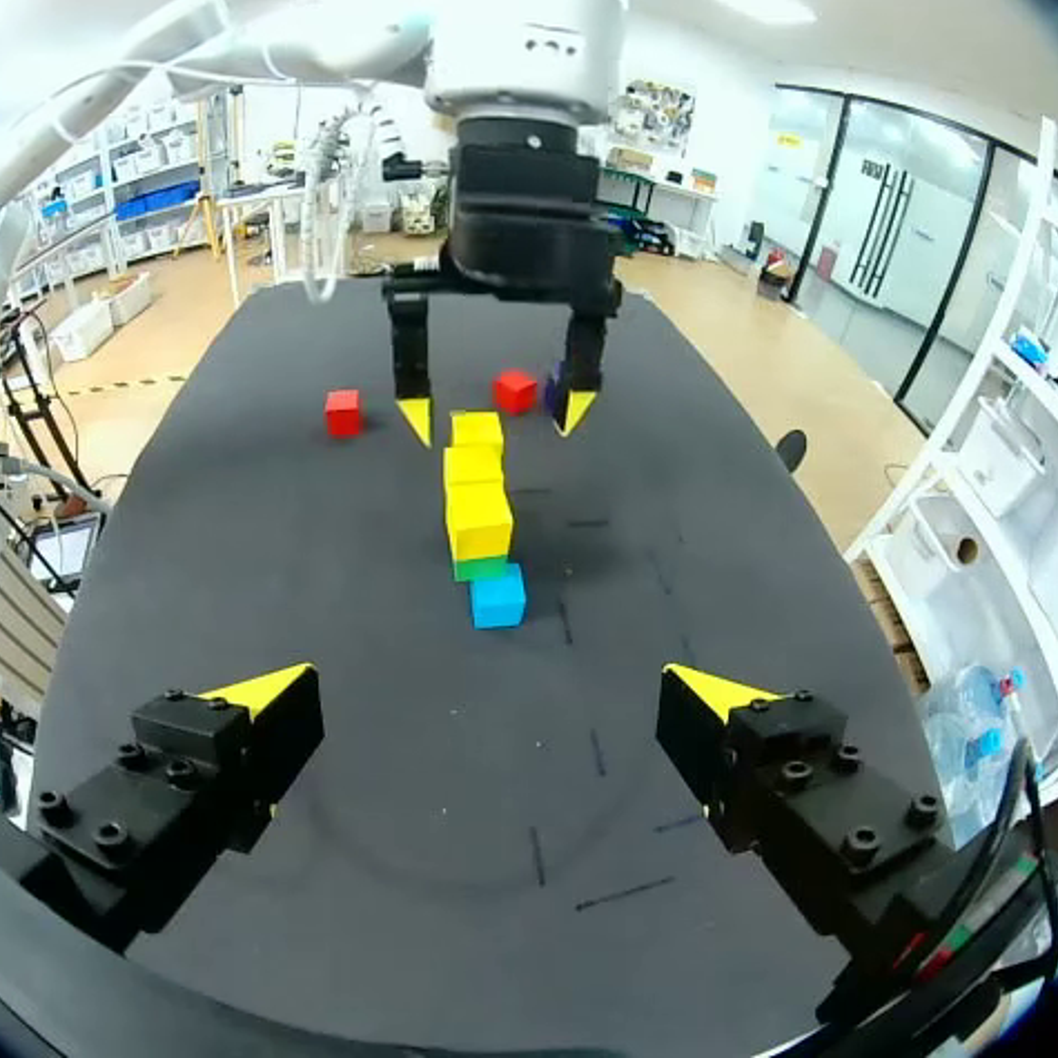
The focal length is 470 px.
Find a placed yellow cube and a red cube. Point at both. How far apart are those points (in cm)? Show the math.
Placed yellow cube: pixel (464, 462), depth ≈ 27.1 cm
Red cube: pixel (515, 388), depth ≈ 44.0 cm
Difference in the image plane ≈ 9.3 cm
Depth difference = 44.0 - 27.1 = 16.9 cm
Total distance = √(difference in the image plane² + depth difference²) = √(9.3² + 16.9²) = 19.3 cm
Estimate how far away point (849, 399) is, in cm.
234.6
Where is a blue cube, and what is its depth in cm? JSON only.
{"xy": [500, 600], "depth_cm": 28.0}
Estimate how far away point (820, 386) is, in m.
2.380
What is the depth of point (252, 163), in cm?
256.9
